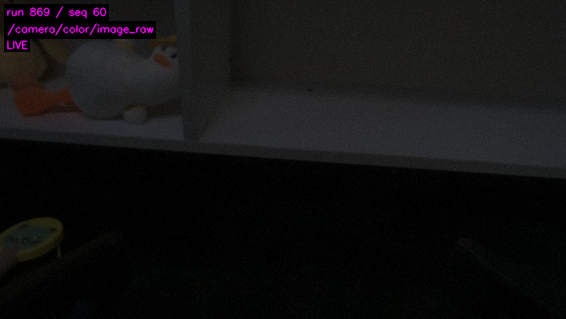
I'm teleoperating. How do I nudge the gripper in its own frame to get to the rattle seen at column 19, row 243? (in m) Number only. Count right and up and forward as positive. (-0.231, -0.139, 0.128)
